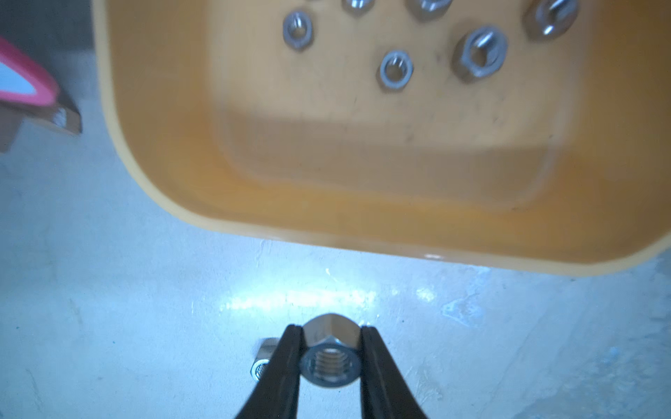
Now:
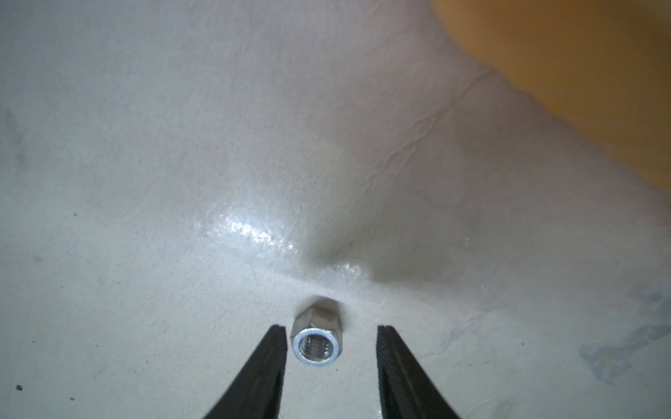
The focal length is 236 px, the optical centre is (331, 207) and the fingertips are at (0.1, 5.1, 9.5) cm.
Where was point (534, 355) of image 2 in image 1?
[416, 326]
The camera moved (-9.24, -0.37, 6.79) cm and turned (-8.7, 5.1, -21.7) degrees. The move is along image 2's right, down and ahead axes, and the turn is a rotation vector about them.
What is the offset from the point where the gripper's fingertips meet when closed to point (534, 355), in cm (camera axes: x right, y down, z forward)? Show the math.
Match in image 1: (416, 326)
Lens distortion: small
With the camera's turn undone = (416, 326) rotated by (8.7, -5.1, 21.7) degrees = (350, 300)
Shift in x = 350 - 534 = -184 px
Pixels from centre = 350 - 331 = 19 px
Depth = (focal length * move right - pixels from centre * move ahead) / shift = (236 * (-9.24) - 19 * 6.79) / (-184) = (-2180.64 - 129.01) / (-184) = -2309.65 / (-184) = 12.6 cm
Right of the camera: about 10.9 cm
Down from the camera: about 7.4 cm
From the fingertips = (right, down, depth) - fingertips = (10.9, 7.4, 12.6) - (0.1, 5.1, 9.5) = (10.8, 2.3, 3.1) cm
Is that point where the fingertips would close? no
